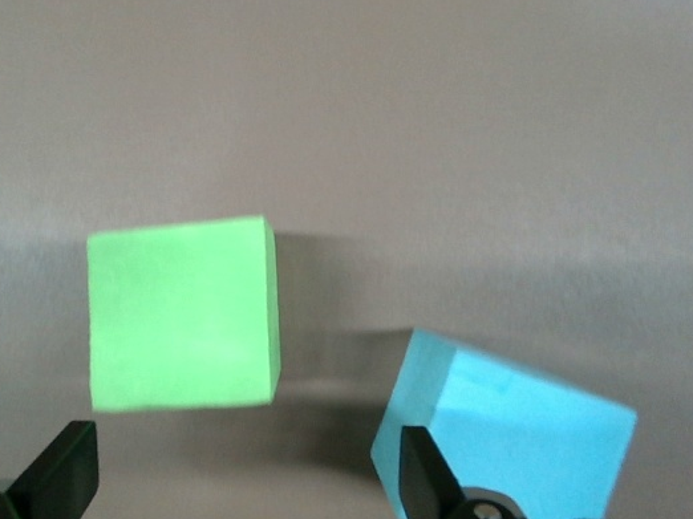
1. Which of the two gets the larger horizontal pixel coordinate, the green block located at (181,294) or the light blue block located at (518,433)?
The light blue block
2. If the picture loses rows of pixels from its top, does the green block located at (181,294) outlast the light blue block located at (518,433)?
No
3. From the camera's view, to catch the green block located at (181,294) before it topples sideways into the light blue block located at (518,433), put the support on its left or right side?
Right
